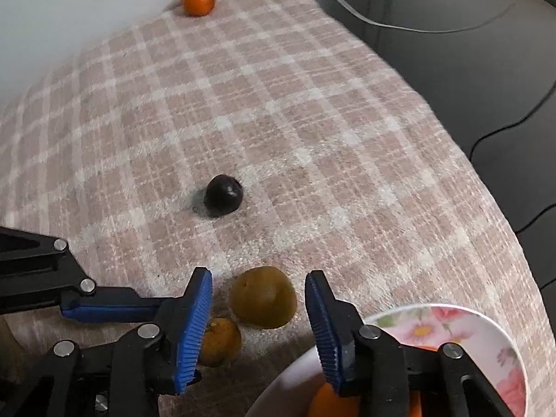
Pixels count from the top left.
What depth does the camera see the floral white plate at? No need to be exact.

Approximately 11 centimeters.

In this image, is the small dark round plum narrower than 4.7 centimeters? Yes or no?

Yes

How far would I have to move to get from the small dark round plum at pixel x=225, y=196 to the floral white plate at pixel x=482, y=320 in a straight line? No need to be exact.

My estimate is 16 centimeters.

